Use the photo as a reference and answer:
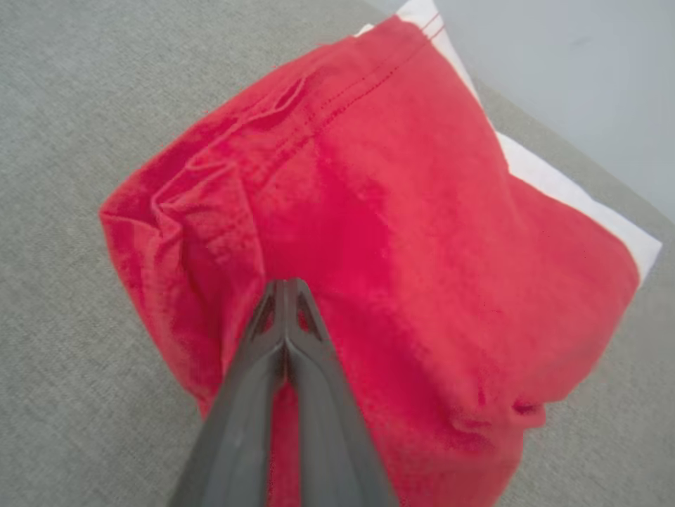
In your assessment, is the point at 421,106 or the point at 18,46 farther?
the point at 18,46

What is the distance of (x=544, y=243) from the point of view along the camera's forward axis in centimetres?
13.0

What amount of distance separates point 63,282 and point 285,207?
0.091 metres

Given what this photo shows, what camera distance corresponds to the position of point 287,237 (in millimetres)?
113

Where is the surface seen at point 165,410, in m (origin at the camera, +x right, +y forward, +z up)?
(-0.061, 0.113, -0.056)

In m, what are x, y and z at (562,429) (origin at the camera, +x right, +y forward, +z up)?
(0.097, 0.152, -0.076)

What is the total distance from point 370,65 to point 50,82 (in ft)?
0.483

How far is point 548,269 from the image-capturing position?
127mm

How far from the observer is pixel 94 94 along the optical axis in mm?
154

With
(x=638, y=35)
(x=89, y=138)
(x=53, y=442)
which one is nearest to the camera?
(x=53, y=442)

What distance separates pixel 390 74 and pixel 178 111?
99 millimetres

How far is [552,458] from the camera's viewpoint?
5.72 inches

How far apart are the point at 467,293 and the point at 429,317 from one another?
0.015 m

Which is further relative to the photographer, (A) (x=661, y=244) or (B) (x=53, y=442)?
(A) (x=661, y=244)

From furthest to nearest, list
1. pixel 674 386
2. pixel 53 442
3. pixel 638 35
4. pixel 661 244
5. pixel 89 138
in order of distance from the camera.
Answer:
1. pixel 638 35
2. pixel 661 244
3. pixel 674 386
4. pixel 89 138
5. pixel 53 442

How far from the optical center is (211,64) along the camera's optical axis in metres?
0.181

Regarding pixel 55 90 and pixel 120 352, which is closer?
pixel 120 352

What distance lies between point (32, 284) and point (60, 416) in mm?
51

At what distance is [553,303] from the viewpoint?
0.399 feet

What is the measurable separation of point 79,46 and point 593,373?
11.69 inches

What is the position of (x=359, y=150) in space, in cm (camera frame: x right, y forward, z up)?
(0.7, 12.4, 3.5)

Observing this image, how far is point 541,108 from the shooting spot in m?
0.395

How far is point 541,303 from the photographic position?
0.395ft
